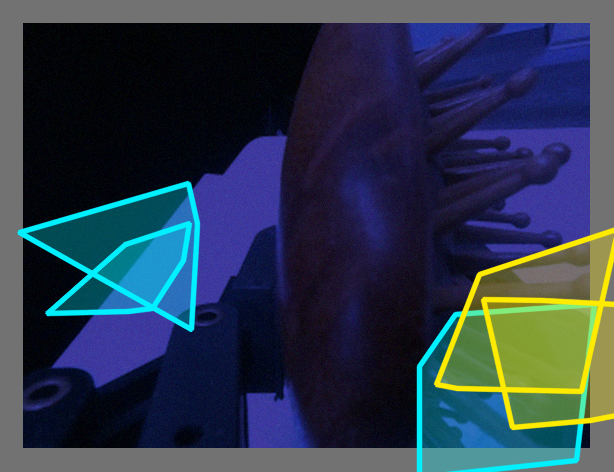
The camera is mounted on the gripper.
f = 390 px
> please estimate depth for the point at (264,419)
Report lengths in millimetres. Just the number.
272
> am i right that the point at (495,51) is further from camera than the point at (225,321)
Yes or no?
Yes.
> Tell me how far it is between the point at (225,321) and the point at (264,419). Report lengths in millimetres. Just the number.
227
